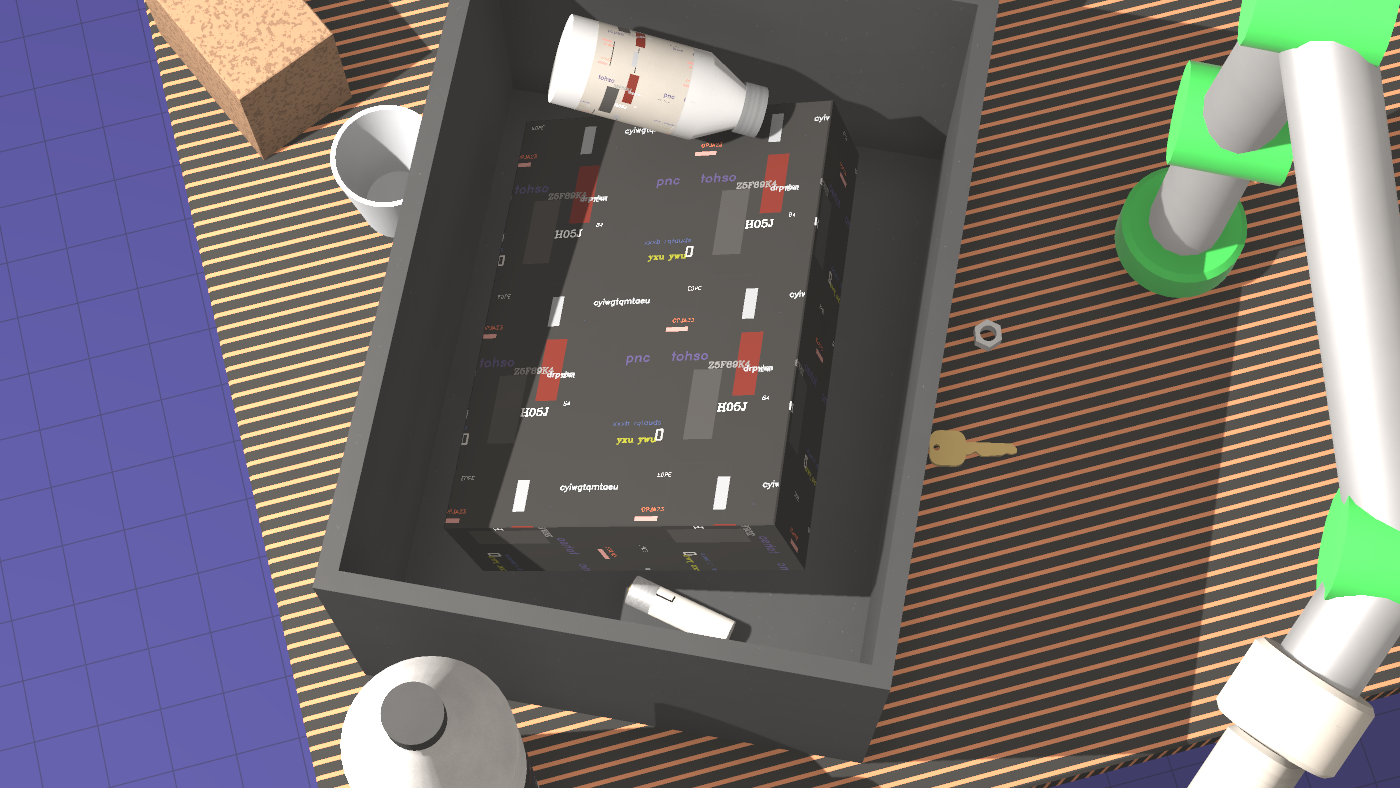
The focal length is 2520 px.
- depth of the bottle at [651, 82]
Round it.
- It's 1.4 m away.
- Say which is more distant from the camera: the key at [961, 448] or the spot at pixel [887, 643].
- The key at [961, 448] is further away.
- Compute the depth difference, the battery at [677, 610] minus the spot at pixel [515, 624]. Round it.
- It's 0.2 m deeper.
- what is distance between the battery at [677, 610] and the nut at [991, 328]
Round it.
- That's roughly 0.3 m.
